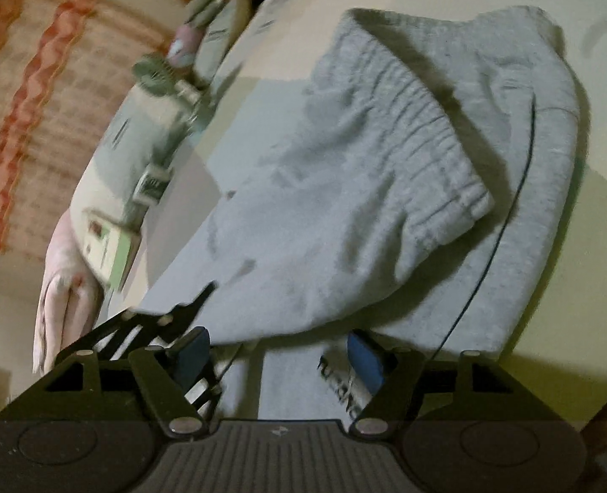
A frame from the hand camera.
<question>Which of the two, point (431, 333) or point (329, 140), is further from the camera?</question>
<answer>point (329, 140)</answer>
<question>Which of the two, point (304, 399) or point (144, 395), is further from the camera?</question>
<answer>point (304, 399)</answer>
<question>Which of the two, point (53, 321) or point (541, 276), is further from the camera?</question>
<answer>point (53, 321)</answer>
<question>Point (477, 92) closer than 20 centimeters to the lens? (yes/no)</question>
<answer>yes</answer>
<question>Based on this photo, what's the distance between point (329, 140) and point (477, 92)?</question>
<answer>9.8 centimeters</answer>
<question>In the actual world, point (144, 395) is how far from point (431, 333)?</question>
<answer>11.8 centimeters</answer>
